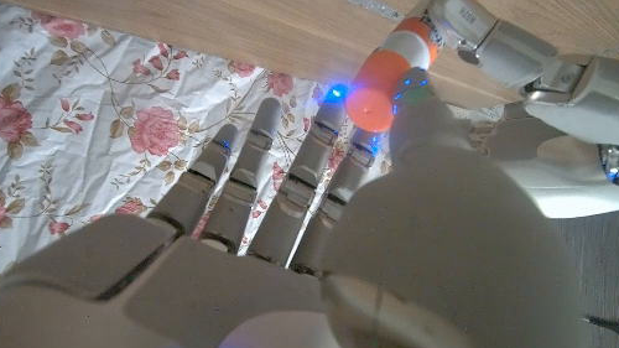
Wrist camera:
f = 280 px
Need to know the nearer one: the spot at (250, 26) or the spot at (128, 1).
spot at (128, 1)
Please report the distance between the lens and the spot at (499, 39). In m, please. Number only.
0.147
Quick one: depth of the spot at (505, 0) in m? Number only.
0.386
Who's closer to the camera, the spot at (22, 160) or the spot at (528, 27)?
spot at (22, 160)
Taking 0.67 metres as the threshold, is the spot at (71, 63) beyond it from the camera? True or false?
False.
